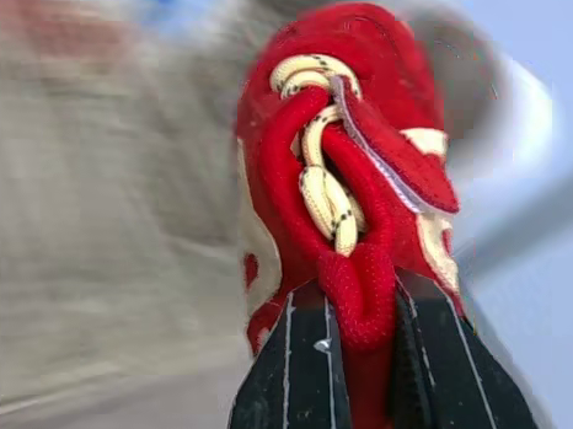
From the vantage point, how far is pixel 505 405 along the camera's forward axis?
59 millimetres

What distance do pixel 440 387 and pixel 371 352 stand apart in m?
0.015

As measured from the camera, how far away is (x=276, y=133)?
0.102 meters

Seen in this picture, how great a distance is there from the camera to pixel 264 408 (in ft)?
0.202

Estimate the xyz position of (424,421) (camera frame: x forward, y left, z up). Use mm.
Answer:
(59, -18, -26)

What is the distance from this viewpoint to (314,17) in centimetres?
14.7

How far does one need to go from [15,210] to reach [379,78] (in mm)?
276

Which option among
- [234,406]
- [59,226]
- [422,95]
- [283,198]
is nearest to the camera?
[234,406]

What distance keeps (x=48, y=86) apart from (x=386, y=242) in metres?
0.375

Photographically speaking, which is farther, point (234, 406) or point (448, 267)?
point (448, 267)

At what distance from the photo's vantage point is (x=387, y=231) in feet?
0.301

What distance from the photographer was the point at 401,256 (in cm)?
9.3

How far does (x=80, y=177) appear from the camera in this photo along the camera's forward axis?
1.227ft

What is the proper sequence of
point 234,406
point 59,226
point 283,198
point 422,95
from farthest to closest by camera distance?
point 59,226
point 422,95
point 283,198
point 234,406

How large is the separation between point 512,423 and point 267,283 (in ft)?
0.193

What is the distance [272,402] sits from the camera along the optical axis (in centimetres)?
6.2

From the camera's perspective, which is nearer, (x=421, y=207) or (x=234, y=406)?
(x=234, y=406)

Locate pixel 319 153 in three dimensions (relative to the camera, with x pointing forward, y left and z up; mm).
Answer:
(100, -7, 13)

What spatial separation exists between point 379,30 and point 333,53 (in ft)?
0.107

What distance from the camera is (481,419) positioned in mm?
57

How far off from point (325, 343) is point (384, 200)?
0.124 ft

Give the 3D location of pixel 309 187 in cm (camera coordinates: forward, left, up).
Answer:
(9.4, -0.4, 0.5)

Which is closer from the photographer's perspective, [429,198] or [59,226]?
[429,198]
